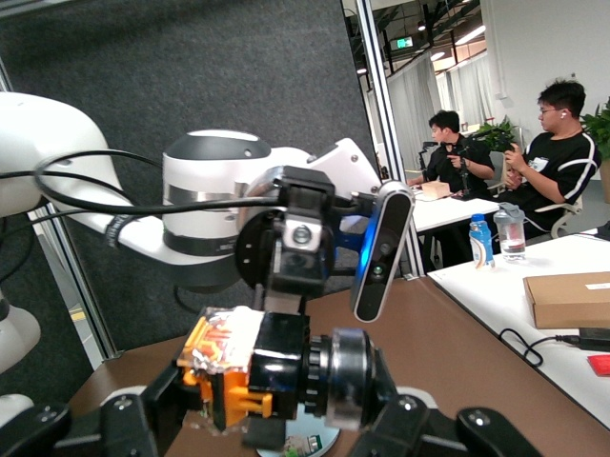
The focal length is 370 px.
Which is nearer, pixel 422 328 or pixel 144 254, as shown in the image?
pixel 144 254

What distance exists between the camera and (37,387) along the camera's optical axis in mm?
1073

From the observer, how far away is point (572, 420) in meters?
0.620

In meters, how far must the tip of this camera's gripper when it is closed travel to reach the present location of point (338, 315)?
1.070

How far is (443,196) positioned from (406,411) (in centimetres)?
273.9

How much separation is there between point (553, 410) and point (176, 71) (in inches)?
53.99

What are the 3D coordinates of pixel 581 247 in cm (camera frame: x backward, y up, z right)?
(-124.7, -5.7, 93.8)

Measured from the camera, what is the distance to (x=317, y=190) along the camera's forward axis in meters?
0.227

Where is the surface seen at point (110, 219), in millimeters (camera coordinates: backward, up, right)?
(-361, 11, -194)

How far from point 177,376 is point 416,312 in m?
1.065

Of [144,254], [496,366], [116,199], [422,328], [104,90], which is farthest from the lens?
[104,90]

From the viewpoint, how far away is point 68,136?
36.3 centimetres

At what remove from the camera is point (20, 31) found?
1175mm

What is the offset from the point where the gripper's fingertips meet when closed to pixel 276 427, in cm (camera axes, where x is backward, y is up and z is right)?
(-3.8, -5.0, -0.6)

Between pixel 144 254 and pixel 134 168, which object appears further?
pixel 134 168

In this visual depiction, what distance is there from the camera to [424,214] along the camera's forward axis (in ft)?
7.664

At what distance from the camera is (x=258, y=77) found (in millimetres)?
1283

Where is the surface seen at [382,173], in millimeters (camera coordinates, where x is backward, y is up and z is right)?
(-1377, 211, 281)

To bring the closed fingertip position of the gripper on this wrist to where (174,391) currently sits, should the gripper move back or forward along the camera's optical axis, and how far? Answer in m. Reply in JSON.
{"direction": "back", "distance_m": 0.038}

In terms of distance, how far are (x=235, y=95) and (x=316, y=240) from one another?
3.942 ft

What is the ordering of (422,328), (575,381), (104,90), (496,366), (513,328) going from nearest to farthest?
(575,381)
(496,366)
(513,328)
(422,328)
(104,90)

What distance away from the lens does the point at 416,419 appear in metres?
0.104

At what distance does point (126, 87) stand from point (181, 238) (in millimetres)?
1170

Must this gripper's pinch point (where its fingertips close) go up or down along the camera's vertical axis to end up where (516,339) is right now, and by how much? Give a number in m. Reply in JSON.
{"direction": "down", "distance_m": 0.198}

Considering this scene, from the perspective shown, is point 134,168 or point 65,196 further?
point 134,168

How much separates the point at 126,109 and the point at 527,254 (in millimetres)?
1484

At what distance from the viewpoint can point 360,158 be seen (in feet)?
0.915
